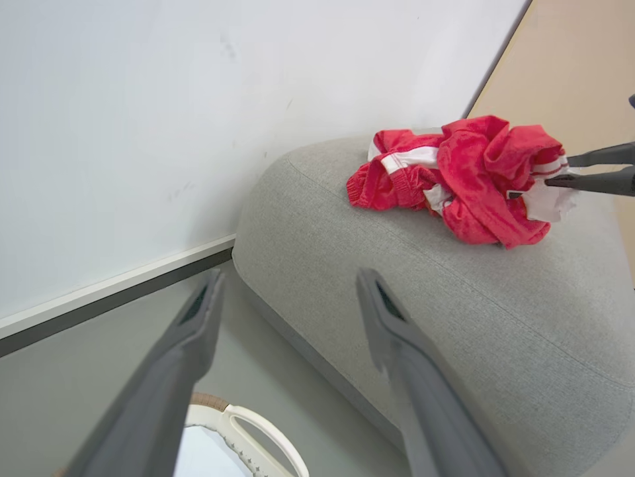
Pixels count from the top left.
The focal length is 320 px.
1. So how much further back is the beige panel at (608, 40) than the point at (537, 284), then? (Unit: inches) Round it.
30 in.
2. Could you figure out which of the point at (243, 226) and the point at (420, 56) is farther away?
The point at (420, 56).
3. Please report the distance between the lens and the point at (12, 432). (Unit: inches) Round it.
14 in.
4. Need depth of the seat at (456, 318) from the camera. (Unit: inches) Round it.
15 in.
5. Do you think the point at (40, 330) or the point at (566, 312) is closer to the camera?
The point at (566, 312).
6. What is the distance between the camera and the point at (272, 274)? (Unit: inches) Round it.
20 in.
